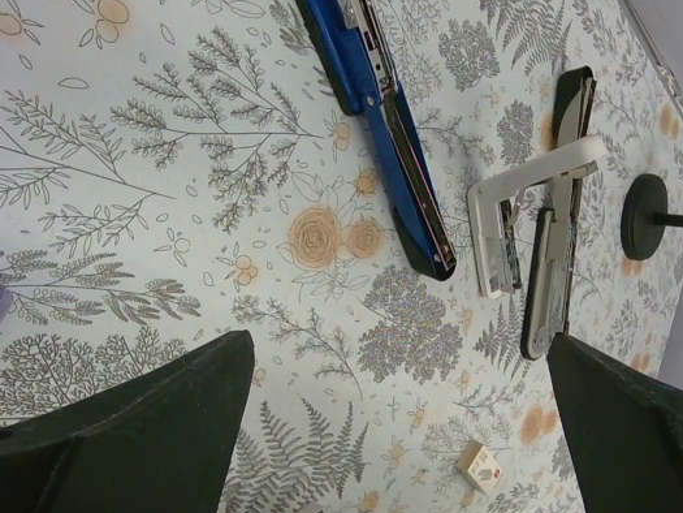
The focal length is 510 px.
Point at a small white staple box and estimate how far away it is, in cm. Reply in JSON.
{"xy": [478, 464], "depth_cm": 48.2}
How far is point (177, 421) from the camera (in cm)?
10.1
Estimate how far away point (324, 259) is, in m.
0.338
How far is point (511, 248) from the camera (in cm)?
43.6
